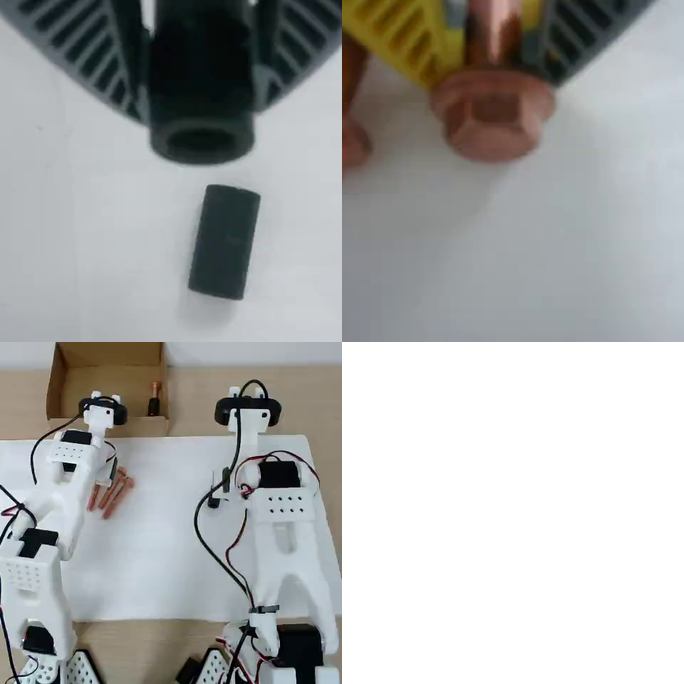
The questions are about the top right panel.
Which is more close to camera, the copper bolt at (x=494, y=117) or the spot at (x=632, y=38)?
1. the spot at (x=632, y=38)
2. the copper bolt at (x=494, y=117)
2.
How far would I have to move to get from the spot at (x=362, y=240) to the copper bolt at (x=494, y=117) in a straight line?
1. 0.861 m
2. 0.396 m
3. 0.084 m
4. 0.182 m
3.
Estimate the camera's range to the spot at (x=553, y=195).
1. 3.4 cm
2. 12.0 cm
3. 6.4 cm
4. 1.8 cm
2.
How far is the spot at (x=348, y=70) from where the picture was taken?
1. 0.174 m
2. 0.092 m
2.
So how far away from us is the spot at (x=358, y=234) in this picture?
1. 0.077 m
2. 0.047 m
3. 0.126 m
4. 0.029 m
3.
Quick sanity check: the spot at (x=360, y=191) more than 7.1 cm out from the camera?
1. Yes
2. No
1.
